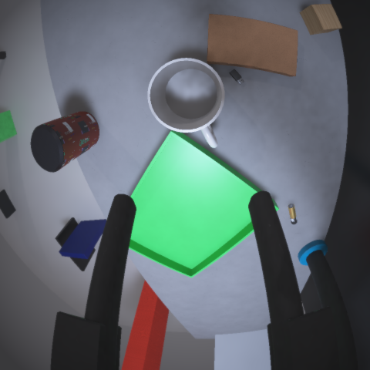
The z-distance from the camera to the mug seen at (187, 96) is 0.253 m.
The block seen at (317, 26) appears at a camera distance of 0.142 m.
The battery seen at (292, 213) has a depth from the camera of 0.326 m.
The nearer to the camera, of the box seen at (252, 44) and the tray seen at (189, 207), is the box.
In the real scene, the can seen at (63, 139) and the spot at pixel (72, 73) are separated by 0.152 m, point to point.
